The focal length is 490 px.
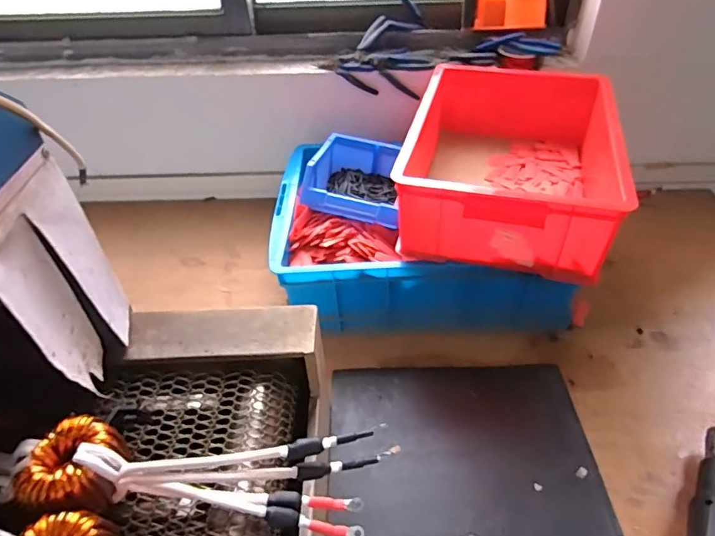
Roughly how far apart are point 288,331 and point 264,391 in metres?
0.069

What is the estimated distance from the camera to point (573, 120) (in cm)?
86.3

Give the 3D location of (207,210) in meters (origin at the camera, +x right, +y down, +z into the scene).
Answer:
(-0.347, -0.134, 1.134)

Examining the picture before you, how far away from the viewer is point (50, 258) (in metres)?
0.453

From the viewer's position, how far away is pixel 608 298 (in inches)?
33.69

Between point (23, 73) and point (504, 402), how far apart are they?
1083 millimetres

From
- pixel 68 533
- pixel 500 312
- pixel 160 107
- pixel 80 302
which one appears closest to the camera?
pixel 68 533

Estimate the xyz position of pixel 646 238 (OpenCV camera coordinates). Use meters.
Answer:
(0.580, -0.060, 0.962)

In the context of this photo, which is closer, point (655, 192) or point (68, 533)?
point (68, 533)

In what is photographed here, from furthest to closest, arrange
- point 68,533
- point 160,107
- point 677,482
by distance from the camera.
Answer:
point 160,107 > point 677,482 > point 68,533

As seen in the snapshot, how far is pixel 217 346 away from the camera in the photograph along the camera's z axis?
1.792ft

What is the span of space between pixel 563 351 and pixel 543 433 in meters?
0.155

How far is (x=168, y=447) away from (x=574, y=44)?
961mm

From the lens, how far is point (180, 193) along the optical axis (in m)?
1.124

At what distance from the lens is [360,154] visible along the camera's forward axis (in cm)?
91.0

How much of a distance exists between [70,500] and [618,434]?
26.25 inches

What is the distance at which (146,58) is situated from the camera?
3.256 ft

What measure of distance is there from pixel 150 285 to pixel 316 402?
49.6 cm

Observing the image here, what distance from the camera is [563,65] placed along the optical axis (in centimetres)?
91.3

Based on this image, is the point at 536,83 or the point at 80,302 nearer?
the point at 80,302

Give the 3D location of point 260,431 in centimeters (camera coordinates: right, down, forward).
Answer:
(-10.0, 16.8, 51.2)

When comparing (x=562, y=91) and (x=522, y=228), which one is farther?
(x=562, y=91)

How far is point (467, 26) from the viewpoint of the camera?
3.068 ft
